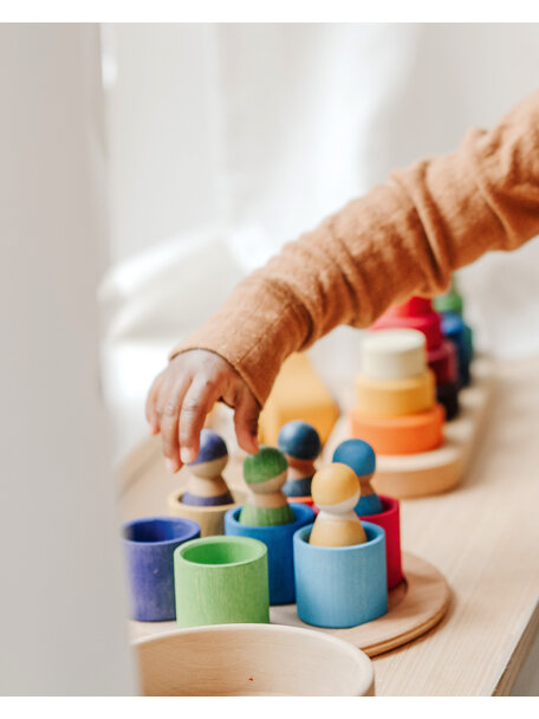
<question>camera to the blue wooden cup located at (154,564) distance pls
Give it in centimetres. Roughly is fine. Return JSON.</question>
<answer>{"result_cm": 93}</answer>
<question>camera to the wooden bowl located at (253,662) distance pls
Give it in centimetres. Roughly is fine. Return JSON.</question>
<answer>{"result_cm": 82}</answer>
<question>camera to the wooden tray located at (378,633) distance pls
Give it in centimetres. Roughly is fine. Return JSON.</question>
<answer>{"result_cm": 91}</answer>
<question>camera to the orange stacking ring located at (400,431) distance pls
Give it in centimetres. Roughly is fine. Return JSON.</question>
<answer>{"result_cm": 115}</answer>
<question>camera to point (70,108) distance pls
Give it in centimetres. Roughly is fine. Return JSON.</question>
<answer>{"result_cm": 62}</answer>
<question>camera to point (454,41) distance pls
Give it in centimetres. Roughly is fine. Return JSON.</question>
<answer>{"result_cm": 145}</answer>
